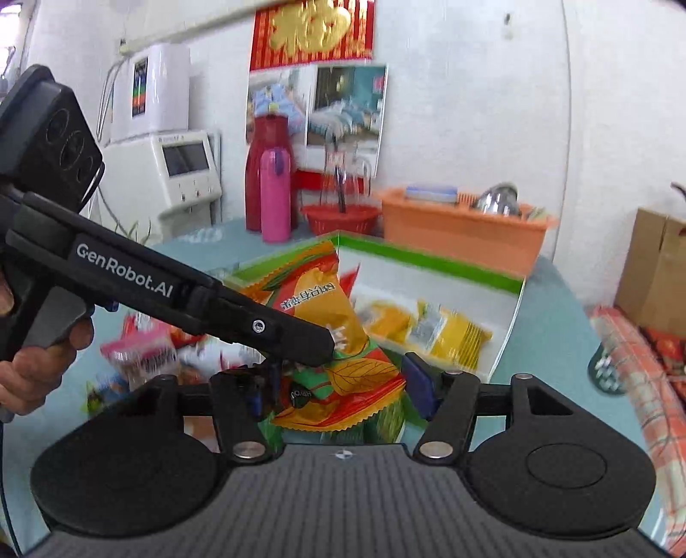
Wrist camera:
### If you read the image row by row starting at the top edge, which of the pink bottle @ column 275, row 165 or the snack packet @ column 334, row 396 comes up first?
The pink bottle

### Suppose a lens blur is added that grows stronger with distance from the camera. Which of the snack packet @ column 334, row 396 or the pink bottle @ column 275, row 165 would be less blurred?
The snack packet

